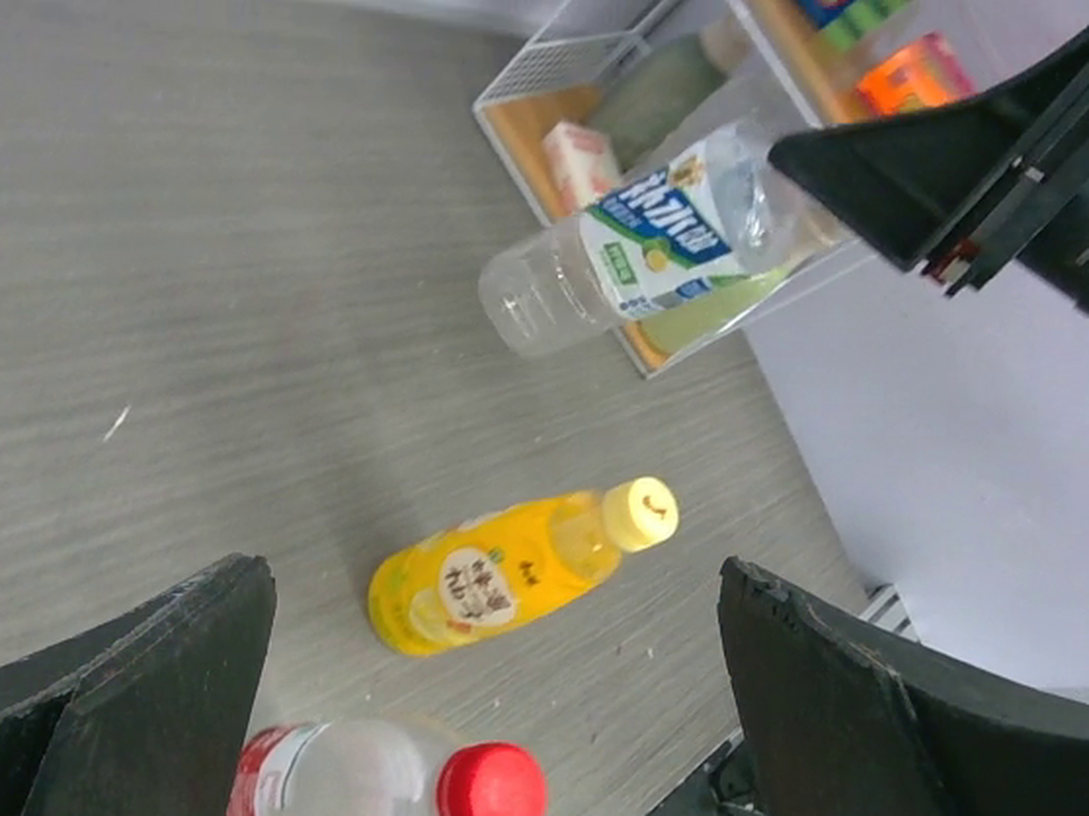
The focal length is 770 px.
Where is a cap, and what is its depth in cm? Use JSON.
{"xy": [494, 787], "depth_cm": 23.4}
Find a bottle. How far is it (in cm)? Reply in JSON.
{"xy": [490, 574], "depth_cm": 38.6}
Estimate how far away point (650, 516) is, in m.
0.334
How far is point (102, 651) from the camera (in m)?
0.093
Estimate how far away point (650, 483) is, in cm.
34.2
